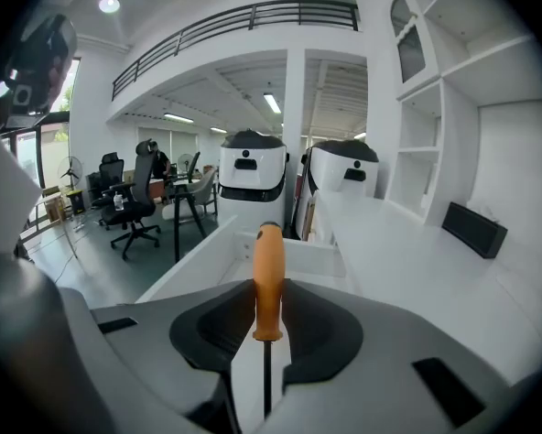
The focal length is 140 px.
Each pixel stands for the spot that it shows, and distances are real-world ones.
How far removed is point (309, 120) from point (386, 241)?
4.861 metres

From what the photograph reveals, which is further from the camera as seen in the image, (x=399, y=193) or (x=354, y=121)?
(x=354, y=121)

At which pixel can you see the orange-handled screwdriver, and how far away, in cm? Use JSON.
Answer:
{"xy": [267, 256], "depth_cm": 11.2}

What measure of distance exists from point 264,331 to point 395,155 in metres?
0.791

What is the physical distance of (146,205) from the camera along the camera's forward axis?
1189mm

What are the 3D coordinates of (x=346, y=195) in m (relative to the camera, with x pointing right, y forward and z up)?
(0.350, 0.587, 0.098)

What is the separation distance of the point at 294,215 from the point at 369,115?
1397 mm

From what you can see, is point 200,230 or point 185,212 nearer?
point 185,212

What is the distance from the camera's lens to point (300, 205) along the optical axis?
1.258 metres

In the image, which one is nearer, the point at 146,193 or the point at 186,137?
the point at 146,193

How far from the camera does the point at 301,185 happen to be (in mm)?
1265

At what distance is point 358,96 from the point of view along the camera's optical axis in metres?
2.007

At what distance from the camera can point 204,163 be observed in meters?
5.224

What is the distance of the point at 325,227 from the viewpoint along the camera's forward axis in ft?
1.275

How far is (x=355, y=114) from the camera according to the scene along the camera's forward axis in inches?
114.36

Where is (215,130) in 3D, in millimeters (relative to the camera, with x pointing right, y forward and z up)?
(-2195, 4686, 3382)

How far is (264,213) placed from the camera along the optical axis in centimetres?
108.2

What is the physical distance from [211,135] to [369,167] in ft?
18.946
